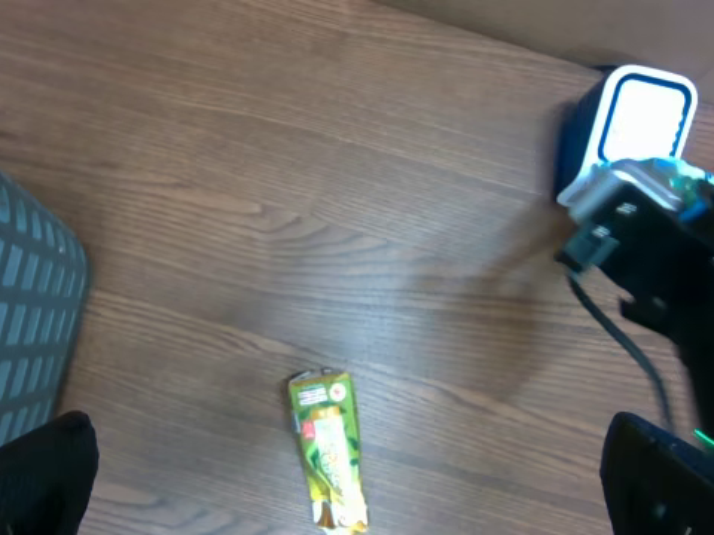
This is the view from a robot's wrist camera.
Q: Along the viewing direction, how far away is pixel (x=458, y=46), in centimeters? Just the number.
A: 52.6
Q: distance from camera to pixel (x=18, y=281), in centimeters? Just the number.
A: 29.4
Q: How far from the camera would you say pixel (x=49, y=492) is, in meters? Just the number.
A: 0.079
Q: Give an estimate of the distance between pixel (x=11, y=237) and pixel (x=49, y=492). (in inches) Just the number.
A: 10.0
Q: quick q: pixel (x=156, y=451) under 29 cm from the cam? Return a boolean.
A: false
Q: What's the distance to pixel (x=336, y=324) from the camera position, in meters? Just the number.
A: 0.465
